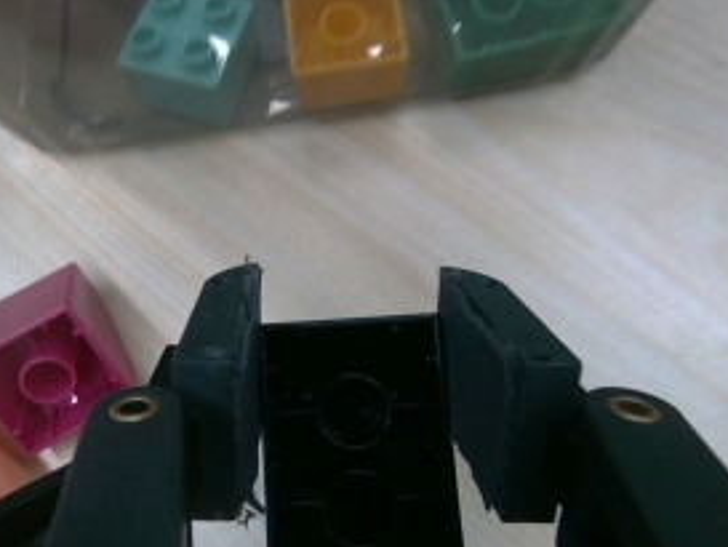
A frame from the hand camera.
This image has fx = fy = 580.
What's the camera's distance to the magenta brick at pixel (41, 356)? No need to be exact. That's 13 centimetres.
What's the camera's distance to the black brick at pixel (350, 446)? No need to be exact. That's 9 centimetres.
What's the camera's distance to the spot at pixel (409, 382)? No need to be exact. That's 9 centimetres.
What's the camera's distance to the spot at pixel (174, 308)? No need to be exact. That's 16 centimetres.
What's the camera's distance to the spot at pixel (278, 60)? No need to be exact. That's 15 centimetres.
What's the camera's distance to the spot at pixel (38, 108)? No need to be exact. That's 15 centimetres.
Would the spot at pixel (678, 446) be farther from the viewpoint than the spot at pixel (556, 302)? No.
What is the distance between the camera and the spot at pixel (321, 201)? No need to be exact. Estimated at 17 centimetres.
